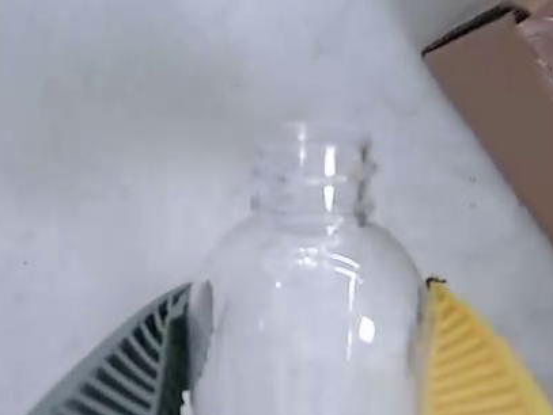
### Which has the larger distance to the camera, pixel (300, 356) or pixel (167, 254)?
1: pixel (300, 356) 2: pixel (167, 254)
2

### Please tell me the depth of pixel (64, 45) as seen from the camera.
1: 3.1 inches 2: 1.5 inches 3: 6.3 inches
3

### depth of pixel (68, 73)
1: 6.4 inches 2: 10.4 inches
1

